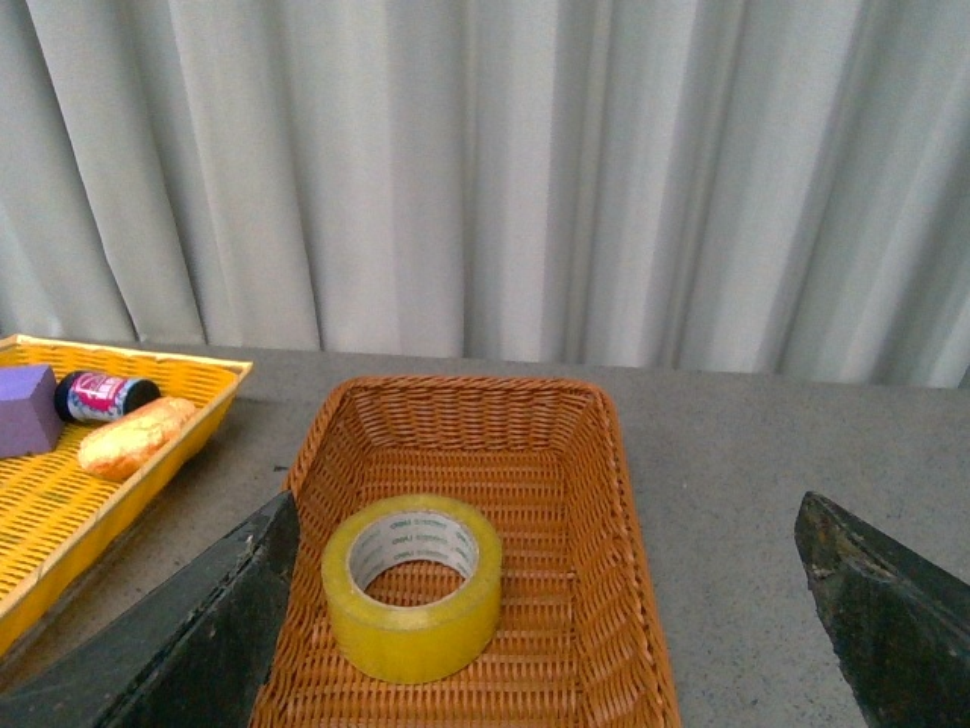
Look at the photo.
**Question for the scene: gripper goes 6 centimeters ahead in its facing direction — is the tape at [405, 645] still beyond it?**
yes

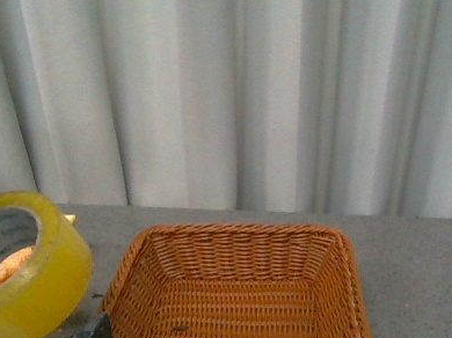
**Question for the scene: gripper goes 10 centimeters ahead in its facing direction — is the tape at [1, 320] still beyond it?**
yes

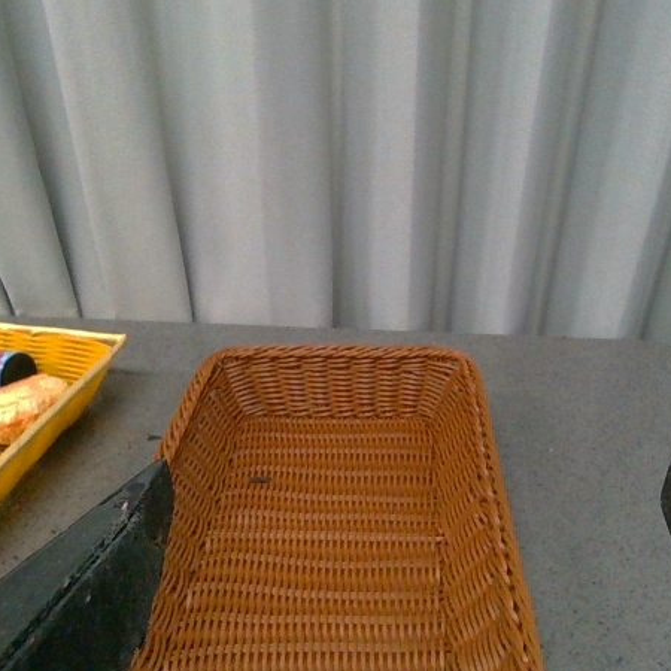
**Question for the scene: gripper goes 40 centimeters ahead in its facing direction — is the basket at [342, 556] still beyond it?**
no

